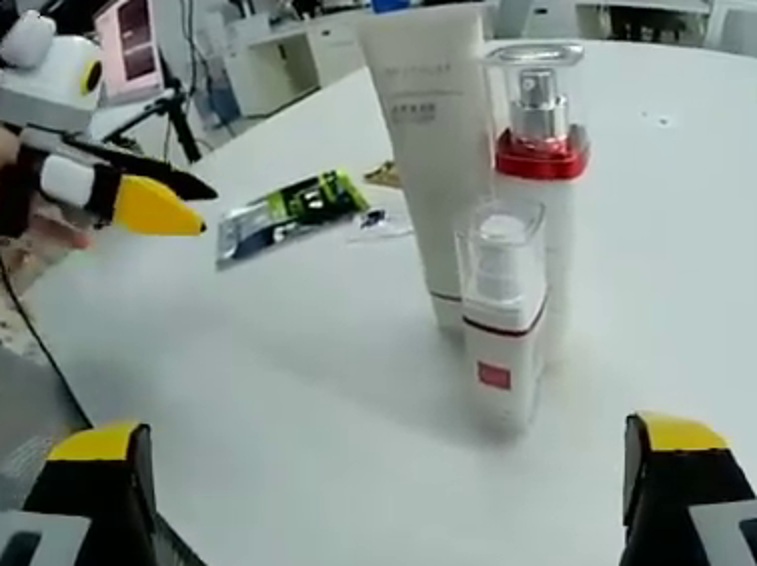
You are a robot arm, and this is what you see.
how wide would u say the small bottle at (501, 239) is
1) 0.030 m
2) 0.019 m
Answer:
1
Order the white tube at (421, 51) and the small bottle at (501, 239) by distance to the camera: which is closest?
1) the small bottle
2) the white tube
Answer:
1
